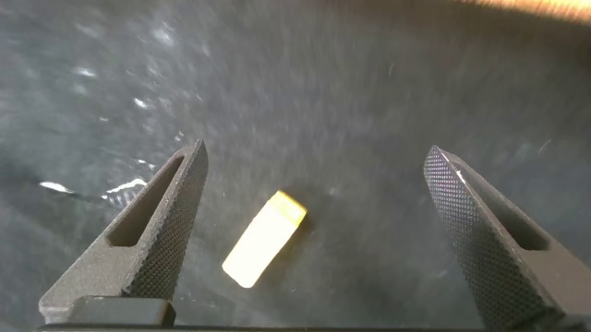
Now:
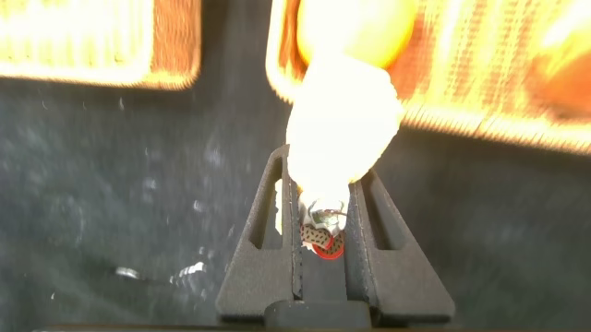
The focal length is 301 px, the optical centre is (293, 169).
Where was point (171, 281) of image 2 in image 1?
[104, 197]
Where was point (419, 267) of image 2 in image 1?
on the gripper
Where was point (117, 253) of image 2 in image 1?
[42, 160]
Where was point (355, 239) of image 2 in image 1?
on the gripper
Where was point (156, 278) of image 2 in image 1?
[87, 193]
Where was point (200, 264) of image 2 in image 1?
[140, 179]
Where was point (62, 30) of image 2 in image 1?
out of view
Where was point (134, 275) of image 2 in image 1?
[61, 188]
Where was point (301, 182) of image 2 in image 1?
moved
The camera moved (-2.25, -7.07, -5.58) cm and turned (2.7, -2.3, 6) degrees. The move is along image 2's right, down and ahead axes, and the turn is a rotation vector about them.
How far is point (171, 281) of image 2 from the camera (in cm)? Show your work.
Same point in image 1: (104, 197)
Lens distortion: small
Without the rotation = (104, 197) rotated by (-2.7, 2.3, -6) degrees = (124, 229)
Disparity in y = 229 - 281 = -52 px
Pixels from centre = 229 - 169 = 60 px
Depth = (focal length * move down - pixels from centre * move ahead) / disparity = (301 * (-7.07) - 60 * (-5.58)) / (-52) = (-2128.07 - (-334.8)) / (-52) = -1793.27 / (-52) = 34.5 cm
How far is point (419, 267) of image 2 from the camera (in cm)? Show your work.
Same point in image 1: it moves with the camera, so can't triangulate
Estimated depth ~ 7.6 cm
